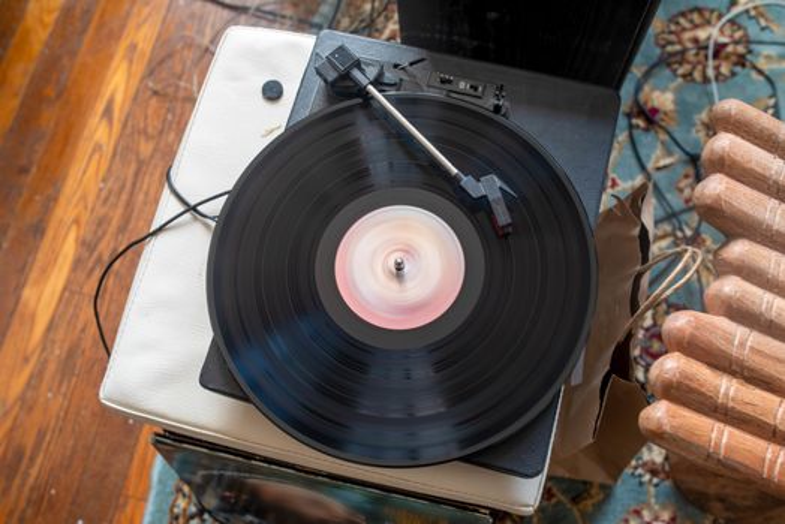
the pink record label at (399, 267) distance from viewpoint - 92.2 centimeters.
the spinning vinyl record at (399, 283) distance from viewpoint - 92.5 centimeters.
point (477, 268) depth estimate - 91.2 centimeters.
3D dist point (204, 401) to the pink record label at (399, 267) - 19.6 centimeters.
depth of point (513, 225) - 91.5 centimeters.
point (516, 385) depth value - 87.8 centimeters.
